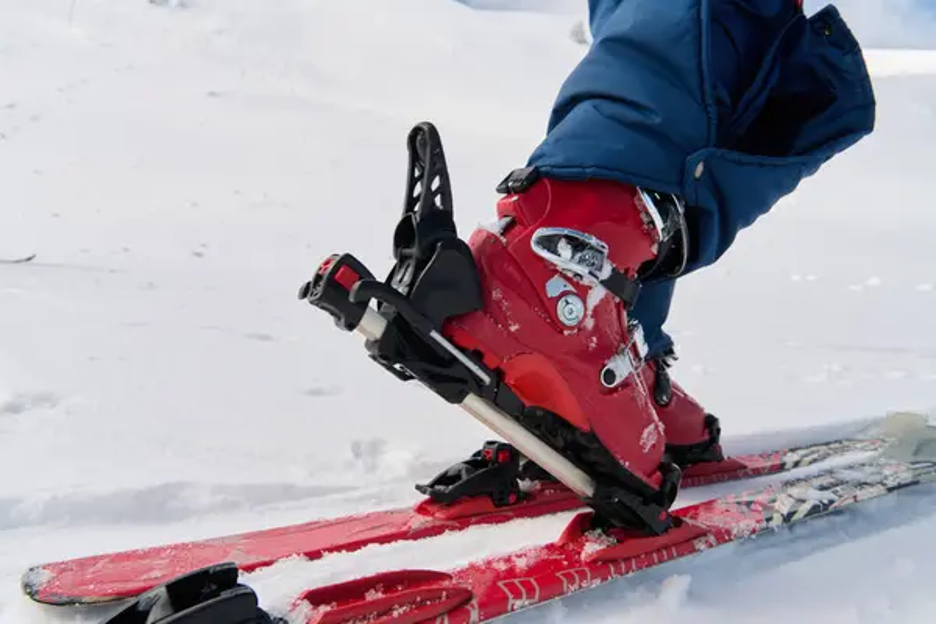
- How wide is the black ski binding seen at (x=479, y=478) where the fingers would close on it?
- 7 centimetres.
